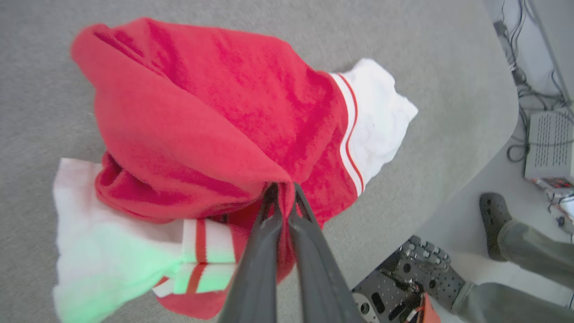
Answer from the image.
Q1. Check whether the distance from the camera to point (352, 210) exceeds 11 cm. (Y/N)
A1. Y

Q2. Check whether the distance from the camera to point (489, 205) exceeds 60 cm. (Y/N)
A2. Y

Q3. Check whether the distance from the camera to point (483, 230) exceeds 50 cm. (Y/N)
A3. Y

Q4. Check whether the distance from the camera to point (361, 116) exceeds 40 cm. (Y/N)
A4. N

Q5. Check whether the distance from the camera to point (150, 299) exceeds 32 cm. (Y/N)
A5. N

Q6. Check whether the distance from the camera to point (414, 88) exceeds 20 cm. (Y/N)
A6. Y

